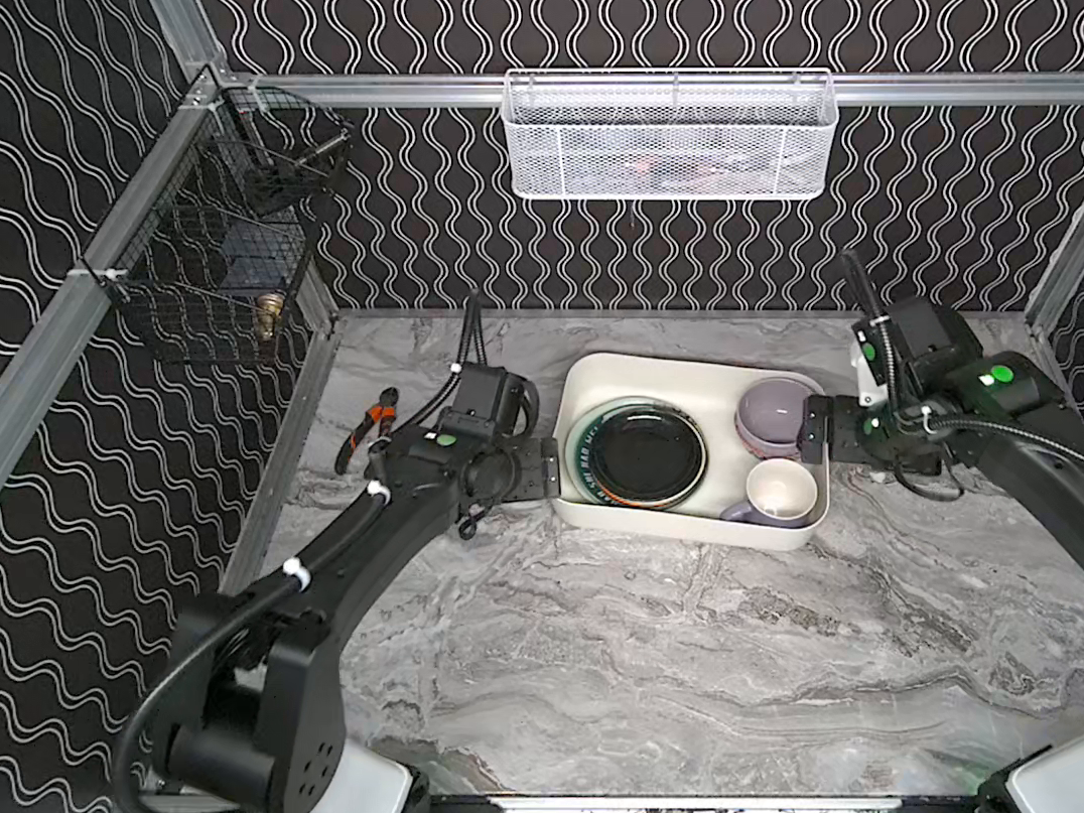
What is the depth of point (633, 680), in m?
0.864
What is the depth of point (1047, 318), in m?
1.233
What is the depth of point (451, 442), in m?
0.636
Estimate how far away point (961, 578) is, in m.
0.943
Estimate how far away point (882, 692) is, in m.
0.859
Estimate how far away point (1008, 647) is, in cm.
88.6
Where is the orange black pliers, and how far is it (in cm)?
(389, 394), 111.2 cm
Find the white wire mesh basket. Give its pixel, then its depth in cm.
(762, 142), 96.3 cm
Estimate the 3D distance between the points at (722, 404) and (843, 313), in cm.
31.4
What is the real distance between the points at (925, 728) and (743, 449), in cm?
39.4
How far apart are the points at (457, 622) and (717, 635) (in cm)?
31.4
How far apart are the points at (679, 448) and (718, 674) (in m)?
0.286
